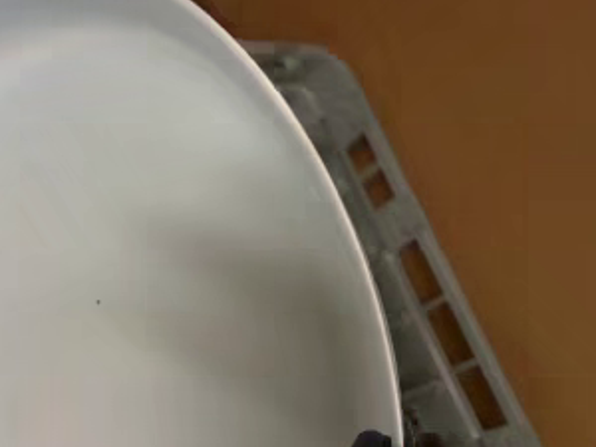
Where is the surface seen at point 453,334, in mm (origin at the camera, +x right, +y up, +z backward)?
(120, -85, -480)

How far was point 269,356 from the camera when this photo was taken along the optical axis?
0.434ft

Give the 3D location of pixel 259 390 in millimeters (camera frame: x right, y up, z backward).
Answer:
(-7, -34, -134)

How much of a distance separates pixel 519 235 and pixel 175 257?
1.165ft

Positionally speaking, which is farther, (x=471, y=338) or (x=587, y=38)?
(x=471, y=338)

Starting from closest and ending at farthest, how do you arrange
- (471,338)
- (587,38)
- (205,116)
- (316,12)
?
1. (205,116)
2. (587,38)
3. (471,338)
4. (316,12)

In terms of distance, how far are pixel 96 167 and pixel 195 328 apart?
0.04 meters

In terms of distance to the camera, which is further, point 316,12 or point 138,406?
point 316,12

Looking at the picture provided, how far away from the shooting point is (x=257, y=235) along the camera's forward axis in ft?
0.42

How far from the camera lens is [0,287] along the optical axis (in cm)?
16.3

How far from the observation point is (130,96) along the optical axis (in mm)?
139

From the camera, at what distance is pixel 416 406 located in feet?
1.66

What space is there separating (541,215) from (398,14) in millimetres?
179

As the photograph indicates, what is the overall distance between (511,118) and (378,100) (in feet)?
0.36

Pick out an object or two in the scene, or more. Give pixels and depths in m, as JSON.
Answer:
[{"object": "plate", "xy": [64, 267], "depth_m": 0.156}]

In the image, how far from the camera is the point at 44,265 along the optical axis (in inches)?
6.20

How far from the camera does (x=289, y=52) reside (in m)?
0.50

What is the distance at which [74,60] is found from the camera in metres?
0.14
